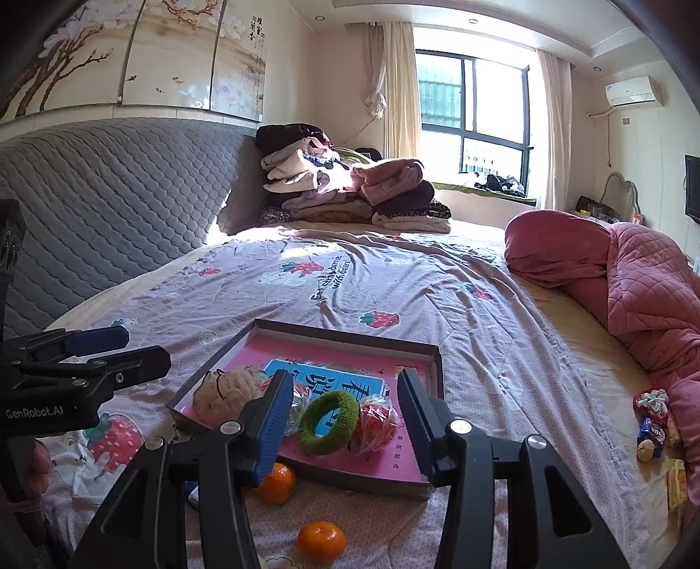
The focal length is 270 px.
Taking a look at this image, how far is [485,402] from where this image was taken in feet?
1.001

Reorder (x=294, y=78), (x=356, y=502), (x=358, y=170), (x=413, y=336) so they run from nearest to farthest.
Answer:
(x=356, y=502)
(x=413, y=336)
(x=358, y=170)
(x=294, y=78)

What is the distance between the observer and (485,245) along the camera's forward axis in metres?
1.026

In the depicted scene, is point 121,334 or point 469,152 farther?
point 469,152

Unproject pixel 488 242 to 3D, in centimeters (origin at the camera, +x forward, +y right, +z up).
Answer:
(107.7, 64.3, 29.2)

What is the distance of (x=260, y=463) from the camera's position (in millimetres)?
69

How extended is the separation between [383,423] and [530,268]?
0.736 meters

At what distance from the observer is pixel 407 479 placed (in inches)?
8.41

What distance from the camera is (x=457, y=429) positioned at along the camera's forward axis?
73 mm

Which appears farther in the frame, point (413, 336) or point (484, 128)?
point (484, 128)

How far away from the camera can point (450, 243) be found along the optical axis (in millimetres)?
984

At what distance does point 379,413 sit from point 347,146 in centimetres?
283.8

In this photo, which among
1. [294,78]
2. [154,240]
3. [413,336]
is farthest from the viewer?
[294,78]

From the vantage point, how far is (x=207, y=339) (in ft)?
1.358

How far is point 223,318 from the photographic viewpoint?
480mm

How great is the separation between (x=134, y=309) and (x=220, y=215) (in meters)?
0.741

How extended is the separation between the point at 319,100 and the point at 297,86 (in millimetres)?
436

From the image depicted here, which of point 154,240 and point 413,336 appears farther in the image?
point 154,240

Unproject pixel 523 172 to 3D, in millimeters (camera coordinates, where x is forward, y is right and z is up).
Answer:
(2622, 2286, 1746)

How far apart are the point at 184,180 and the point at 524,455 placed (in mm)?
1179

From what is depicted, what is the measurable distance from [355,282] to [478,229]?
108.8 centimetres

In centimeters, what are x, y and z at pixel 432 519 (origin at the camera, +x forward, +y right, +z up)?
(17.6, 7.6, -19.1)

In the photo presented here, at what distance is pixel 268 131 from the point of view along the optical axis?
126.2cm
